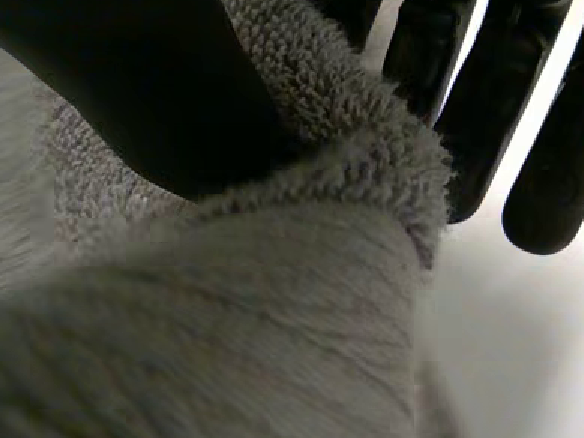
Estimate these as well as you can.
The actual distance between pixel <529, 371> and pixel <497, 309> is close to 22 mm.
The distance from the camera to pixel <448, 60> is 135 mm.
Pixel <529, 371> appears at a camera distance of 159 mm.
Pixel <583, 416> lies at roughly 150 mm from the camera.
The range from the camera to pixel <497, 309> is 174 mm.
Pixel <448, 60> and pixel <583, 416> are 100 mm apart.
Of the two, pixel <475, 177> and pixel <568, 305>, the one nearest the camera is pixel <475, 177>.
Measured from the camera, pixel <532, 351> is 164 mm away.
